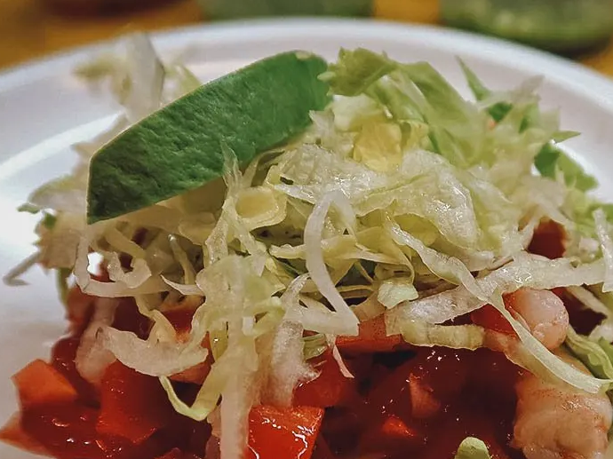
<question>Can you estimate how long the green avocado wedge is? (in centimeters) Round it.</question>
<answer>5</answer>
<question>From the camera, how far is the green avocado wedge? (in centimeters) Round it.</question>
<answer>20</answer>
